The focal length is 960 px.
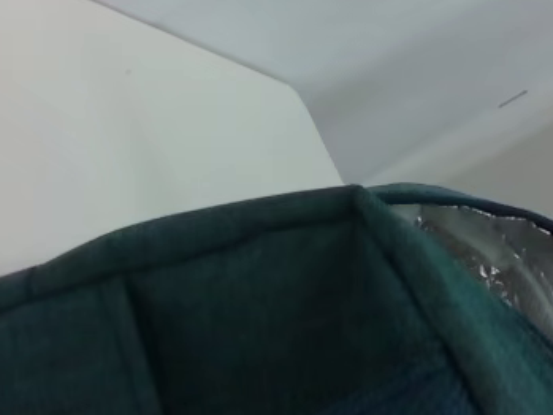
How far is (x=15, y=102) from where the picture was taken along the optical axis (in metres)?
0.443

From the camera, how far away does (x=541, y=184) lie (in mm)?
1325

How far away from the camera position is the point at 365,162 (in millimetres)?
1157

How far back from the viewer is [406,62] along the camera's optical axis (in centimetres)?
89.3

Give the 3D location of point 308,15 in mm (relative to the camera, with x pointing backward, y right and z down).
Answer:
(-713, 23, -140)

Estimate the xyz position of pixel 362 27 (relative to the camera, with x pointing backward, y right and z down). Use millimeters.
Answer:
(-775, 68, -142)

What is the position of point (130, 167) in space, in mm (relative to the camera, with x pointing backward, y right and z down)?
(-512, -77, -21)

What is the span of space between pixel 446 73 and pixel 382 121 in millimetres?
94

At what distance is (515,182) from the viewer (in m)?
1.337

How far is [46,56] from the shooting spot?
0.492m

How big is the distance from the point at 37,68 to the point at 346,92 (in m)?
0.466

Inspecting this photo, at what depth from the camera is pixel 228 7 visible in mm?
651

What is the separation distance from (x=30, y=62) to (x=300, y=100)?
41.6cm

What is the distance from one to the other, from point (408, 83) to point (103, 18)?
435 mm

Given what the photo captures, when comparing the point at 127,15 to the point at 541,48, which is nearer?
the point at 127,15

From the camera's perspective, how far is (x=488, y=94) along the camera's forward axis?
1.096 metres

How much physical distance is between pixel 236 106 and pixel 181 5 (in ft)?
0.357

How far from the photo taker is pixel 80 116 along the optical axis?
19.32 inches

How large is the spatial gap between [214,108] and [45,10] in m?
0.174
